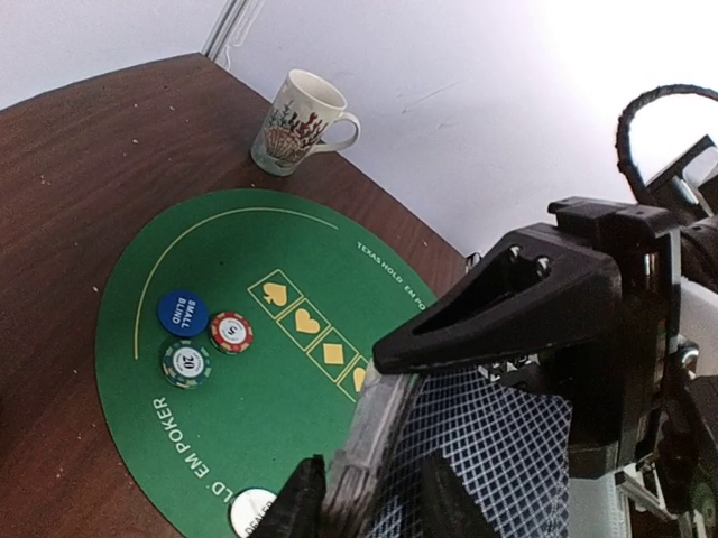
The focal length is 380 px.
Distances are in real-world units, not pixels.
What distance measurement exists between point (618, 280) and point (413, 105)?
2.162ft

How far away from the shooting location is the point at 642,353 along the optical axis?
0.318ft

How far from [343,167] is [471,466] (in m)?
0.631

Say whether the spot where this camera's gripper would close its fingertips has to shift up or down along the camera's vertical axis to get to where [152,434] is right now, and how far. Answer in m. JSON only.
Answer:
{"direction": "down", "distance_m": 0.065}

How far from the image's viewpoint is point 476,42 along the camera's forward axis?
0.561 meters

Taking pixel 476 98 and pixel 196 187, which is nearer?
pixel 196 187

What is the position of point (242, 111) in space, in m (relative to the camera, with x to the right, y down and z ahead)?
(-0.216, -0.288, 0.575)

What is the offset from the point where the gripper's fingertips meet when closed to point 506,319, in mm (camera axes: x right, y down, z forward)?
(37, -41, 7)

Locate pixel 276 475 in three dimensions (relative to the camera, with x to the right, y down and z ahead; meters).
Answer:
(-0.078, 0.164, 0.283)

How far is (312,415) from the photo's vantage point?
34.0 centimetres

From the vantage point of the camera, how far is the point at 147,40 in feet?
1.501

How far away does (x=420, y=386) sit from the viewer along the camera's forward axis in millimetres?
112

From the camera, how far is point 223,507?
240 millimetres

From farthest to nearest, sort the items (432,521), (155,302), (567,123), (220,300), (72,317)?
(567,123), (220,300), (155,302), (72,317), (432,521)

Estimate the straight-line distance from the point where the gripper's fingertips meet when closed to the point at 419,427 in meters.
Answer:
0.018

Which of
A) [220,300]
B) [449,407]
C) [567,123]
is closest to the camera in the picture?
[449,407]

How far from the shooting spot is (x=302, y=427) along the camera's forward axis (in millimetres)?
326

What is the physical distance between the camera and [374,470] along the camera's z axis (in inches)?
3.17

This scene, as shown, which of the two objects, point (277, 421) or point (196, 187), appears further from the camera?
point (196, 187)

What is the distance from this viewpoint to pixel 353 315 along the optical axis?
0.457 metres

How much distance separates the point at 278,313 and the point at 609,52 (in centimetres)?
69.9

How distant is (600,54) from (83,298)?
0.821 m

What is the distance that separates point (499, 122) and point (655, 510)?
1009mm

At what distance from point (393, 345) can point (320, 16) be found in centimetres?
71.1

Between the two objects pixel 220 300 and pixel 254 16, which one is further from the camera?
pixel 254 16

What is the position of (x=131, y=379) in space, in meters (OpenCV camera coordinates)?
(-0.190, 0.079, 0.254)

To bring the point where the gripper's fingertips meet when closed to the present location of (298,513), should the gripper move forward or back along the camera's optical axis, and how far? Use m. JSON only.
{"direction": "back", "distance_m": 0.032}
